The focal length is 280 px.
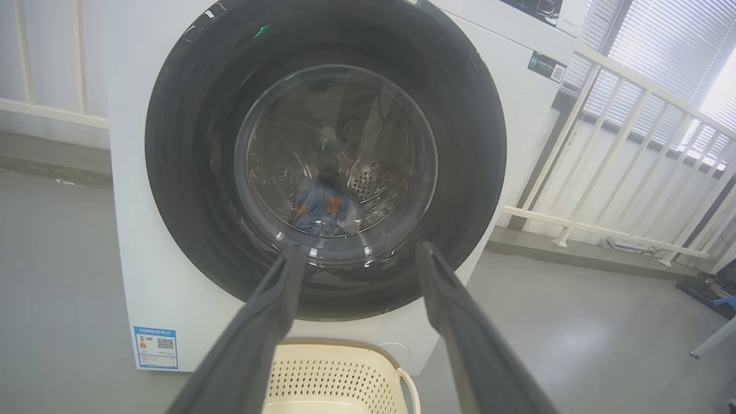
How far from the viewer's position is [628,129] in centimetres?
138.5

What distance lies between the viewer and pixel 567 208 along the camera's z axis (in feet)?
5.41

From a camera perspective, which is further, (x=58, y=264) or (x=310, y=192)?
(x=58, y=264)

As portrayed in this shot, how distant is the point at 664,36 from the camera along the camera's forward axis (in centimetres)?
123.9

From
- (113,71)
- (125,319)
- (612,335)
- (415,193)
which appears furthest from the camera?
(612,335)

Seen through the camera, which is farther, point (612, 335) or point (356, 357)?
point (612, 335)

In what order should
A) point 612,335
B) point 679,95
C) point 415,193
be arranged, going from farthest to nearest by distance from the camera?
point 679,95, point 612,335, point 415,193

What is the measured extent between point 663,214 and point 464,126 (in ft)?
7.03

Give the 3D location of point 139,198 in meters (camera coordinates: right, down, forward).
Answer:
(-0.316, -0.032, 0.377)

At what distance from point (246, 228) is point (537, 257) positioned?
1.67m

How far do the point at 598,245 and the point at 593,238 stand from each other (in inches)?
2.73

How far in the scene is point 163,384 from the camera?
0.52 metres

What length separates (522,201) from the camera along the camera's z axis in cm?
165.4

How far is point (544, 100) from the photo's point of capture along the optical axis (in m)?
0.42

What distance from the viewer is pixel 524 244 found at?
158.7 centimetres

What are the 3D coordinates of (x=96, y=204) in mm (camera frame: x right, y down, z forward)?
(-987, -61, 976)

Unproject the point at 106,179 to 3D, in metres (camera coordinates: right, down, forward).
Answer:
(-1.009, -0.162, 1.040)

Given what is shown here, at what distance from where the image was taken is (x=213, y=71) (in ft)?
1.02

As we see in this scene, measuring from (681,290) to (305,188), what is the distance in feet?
8.23

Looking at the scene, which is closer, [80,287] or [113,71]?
[113,71]

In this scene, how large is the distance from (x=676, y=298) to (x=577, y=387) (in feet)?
4.77

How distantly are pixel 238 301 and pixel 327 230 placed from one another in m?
0.20

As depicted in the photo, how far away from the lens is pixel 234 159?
1.286ft
